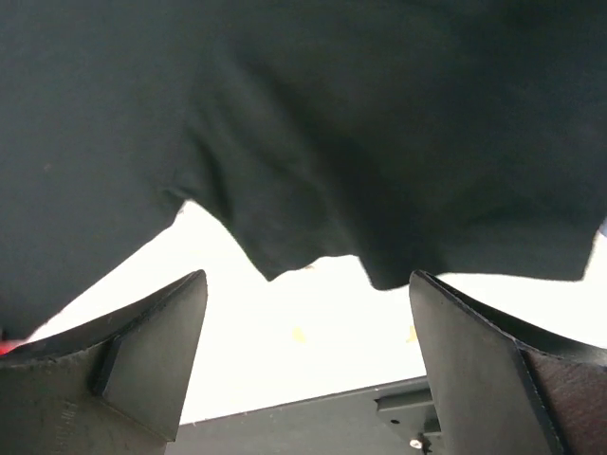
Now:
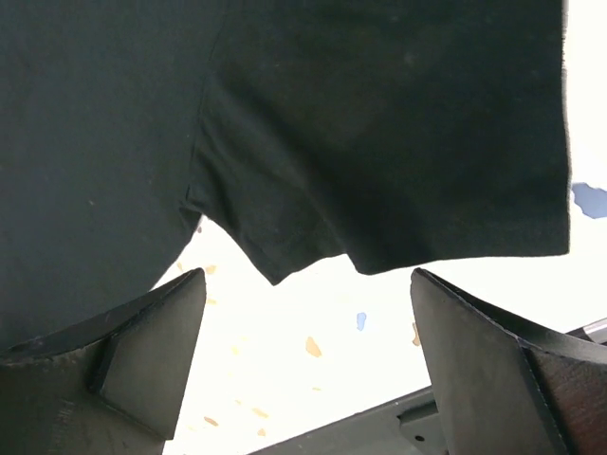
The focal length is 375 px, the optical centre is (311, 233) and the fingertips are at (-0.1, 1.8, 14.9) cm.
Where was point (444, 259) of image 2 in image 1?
[457, 272]
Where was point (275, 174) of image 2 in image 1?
[282, 166]
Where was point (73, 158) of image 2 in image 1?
[24, 114]
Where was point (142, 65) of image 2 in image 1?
[124, 14]
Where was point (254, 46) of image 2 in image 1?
[277, 13]
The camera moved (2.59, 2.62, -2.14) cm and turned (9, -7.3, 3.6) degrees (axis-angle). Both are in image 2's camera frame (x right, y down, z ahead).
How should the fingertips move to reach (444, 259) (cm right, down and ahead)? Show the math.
Match in image 1: (457, 272)
Lens distortion: small
Without the rotation = (457, 272) rotated by (-9, 7.3, -3.6) degrees = (525, 326)
Disparity in x = 525 - 444 = 81 px
Pixels from centre = 525 - 311 = 214 px
Depth = (focal length × move right - pixels from centre × move ahead) / disparity = (375 × 2.59 - 214 × (-2.14)) / 81 = (971.25 - (-457.96)) / 81 = 1429.21 / 81 = 17.6 cm
Right of the camera = (x - centre x) × depth / focal length = (444 - 311) × 17.6 / 375 = 6.2 cm
Down from the camera = (y - centre y) × depth / focal length = (259 - 233) × 17.6 / 375 = 1.2 cm
From the fingertips = (right, down, depth) - fingertips = (6.2, 1.2, 17.6) - (-0.1, 1.8, 14.9) = (6.3, -0.6, 2.7) cm
Between the fingers? no
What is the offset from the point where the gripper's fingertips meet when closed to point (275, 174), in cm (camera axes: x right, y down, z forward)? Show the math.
Match in image 1: (282, 166)
Lens distortion: small
Without the rotation = (282, 166) rotated by (-9, 7.3, -3.6) degrees = (328, 226)
Disparity in x = 328 - 275 = 53 px
Pixels from centre = 328 - 311 = 17 px
Depth = (focal length × move right - pixels from centre × move ahead) / disparity = (375 × 2.59 - 17 × (-2.14)) / 53 = (971.25 - (-36.38)) / 53 = 1007.63 / 53 = 19.0 cm
Right of the camera = (x - centre x) × depth / focal length = (275 - 311) × 19.0 / 375 = -1.8 cm
Down from the camera = (y - centre y) × depth / focal length = (174 - 233) × 19.0 / 375 = -3.0 cm
From the fingertips = (right, down, depth) - fingertips = (-1.8, -3.0, 19.0) - (-0.1, 1.8, 14.9) = (-1.7, -4.8, 4.1) cm
Between the fingers? no
